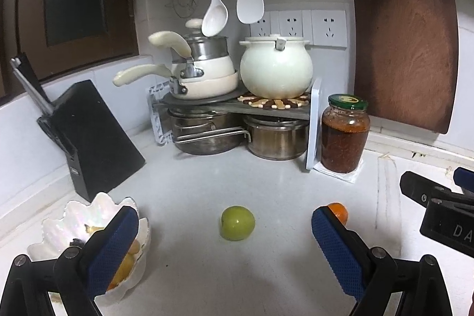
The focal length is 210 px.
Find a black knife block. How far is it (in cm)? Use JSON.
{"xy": [95, 137], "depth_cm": 35.7}
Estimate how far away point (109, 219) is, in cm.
28.3
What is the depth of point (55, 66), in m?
0.375
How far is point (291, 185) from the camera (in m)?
0.381
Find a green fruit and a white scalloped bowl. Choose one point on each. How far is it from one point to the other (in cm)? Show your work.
Green fruit: pixel (237, 222), depth ≈ 26.7 cm
White scalloped bowl: pixel (63, 236), depth ≈ 24.4 cm
Offset in the image plane ≈ 27.2 cm
Depth offset = 26.7 − 24.4 = 2.3 cm
Straight-line distance = √(offset in the image plane² + depth offset²) = √(27.2² + 2.3²) = 27.3 cm
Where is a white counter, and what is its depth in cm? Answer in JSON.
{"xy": [227, 293], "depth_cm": 20.9}
